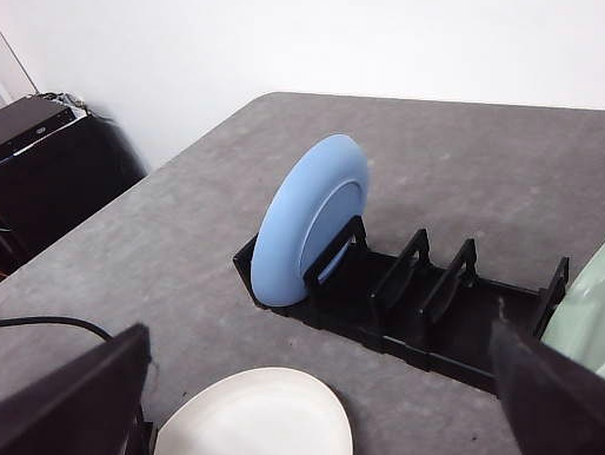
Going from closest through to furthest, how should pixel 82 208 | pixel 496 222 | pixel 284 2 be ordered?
1. pixel 496 222
2. pixel 284 2
3. pixel 82 208

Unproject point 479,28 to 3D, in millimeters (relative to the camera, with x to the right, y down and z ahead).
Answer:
(263, -294, 776)

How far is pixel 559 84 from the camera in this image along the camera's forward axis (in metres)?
0.75

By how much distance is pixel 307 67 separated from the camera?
105.3 centimetres

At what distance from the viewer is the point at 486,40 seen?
2.564 ft

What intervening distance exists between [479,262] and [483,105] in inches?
14.08

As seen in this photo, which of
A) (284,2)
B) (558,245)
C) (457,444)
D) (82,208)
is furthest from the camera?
(82,208)

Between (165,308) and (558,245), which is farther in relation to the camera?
(165,308)

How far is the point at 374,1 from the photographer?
2.824 feet

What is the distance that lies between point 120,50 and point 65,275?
843mm

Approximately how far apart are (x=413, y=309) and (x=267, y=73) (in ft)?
2.44

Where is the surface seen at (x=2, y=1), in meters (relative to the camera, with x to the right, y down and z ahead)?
(-0.959, -0.724, 1.726)

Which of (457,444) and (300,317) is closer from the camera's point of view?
(457,444)

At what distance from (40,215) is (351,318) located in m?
1.45

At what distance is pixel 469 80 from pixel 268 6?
0.42 m

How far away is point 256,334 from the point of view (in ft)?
2.02

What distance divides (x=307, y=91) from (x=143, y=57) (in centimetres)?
55.7

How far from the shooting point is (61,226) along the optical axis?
1778mm

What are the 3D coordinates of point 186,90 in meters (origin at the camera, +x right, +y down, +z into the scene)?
(-0.300, -0.355, 1.381)

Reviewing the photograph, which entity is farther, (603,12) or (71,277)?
(71,277)

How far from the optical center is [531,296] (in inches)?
20.31

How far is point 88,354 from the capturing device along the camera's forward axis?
10.8 centimetres

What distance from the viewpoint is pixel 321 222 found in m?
0.53
